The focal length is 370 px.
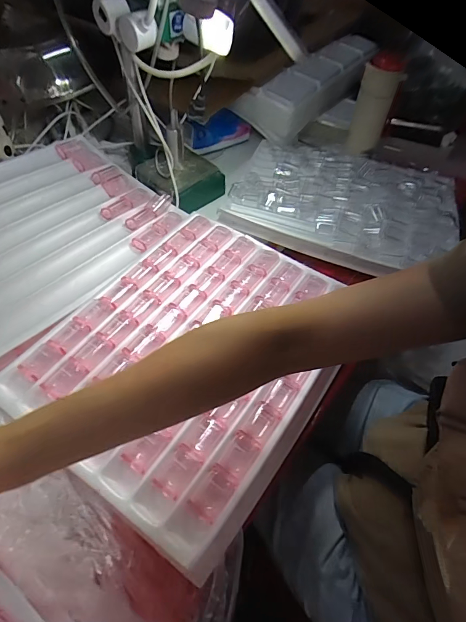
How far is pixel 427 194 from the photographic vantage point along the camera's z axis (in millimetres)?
672

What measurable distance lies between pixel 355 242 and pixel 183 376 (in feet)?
1.398

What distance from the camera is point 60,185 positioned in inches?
24.71

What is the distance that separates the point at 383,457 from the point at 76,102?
851mm

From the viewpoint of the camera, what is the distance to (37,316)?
0.507m

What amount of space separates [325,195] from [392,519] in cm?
50.9

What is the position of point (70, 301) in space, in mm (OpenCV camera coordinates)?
(-229, -13, 525)

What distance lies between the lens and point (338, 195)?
66.7 cm

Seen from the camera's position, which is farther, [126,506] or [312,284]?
[312,284]

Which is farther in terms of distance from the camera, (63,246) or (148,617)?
(63,246)

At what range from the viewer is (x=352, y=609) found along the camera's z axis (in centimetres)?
40.4

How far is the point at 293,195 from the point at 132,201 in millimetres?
282

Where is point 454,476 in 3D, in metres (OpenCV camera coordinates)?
(0.160, 0.120, 0.270)

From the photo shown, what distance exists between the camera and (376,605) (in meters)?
0.360

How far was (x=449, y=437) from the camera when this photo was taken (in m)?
0.269

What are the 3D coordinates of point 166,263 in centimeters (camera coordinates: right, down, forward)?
(-9.8, -7.1, 55.3)

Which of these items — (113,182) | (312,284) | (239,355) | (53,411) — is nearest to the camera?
(53,411)

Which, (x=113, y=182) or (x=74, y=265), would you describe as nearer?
(x=74, y=265)

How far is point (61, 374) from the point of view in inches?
16.90

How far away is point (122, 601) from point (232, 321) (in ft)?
0.860

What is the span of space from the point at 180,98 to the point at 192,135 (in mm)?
85

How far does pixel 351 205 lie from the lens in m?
0.649

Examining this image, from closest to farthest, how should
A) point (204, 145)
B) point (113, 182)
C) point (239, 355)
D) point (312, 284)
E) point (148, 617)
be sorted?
point (239, 355)
point (148, 617)
point (312, 284)
point (113, 182)
point (204, 145)
